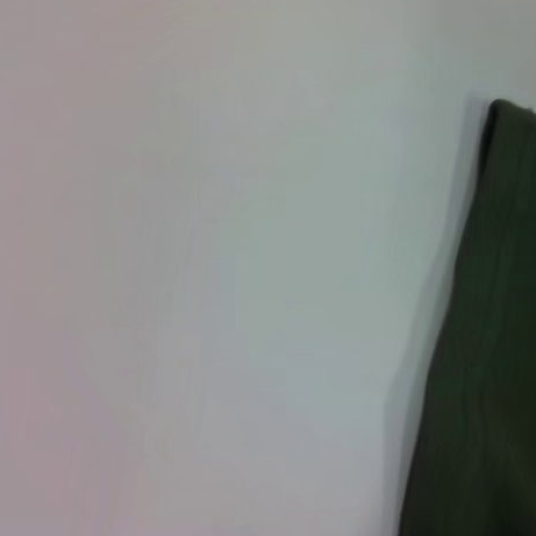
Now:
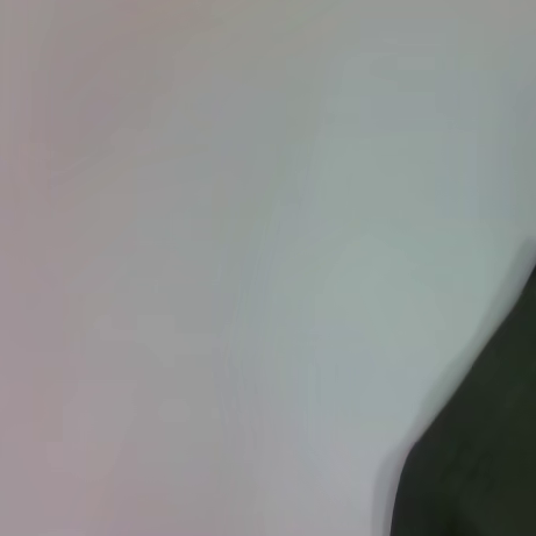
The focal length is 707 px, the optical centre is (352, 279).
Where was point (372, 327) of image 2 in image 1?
[297, 82]
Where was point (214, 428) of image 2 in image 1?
[105, 161]
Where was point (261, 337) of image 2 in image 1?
[166, 72]
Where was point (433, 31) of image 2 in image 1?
out of view
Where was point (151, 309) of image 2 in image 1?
[34, 18]
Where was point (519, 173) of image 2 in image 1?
out of view
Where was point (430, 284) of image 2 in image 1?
[366, 47]
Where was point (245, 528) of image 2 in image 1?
[137, 270]
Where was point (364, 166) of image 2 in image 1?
out of view
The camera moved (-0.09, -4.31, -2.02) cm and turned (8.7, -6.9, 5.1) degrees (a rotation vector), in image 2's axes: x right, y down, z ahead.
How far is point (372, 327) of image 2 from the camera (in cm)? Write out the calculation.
Same point in image 1: (297, 82)
Lens distortion: small
With the camera's turn undone = (297, 82) rotated by (-8.7, 6.9, -5.1) degrees = (371, 196)
Shift in y = 196 − 327 = -131 px
Pixels from centre = 196 − 279 = -83 px
Depth = (focal length × move down − pixels from centre × move ahead) ÷ shift = (707 × (-4.31) − (-83) × (-2.02)) ÷ (-131) = (-3047.17 − 167.66) ÷ (-131) = -3214.83 ÷ (-131) = 24.5 cm
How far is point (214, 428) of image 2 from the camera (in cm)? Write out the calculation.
Same point in image 1: (105, 161)
Lens distortion: small
With the camera's turn undone = (105, 161) rotated by (-8.7, 6.9, -5.1) degrees = (195, 289)
Shift in y = 289 − 428 = -139 px
Pixels from centre = 289 − 279 = 10 px
Depth = (focal length × move down − pixels from centre × move ahead) ÷ shift = (707 × (-4.31) − 10 × (-2.02)) ÷ (-139) = (-3047.17 − (-20.2)) ÷ (-139) = -3026.97 ÷ (-139) = 21.8 cm
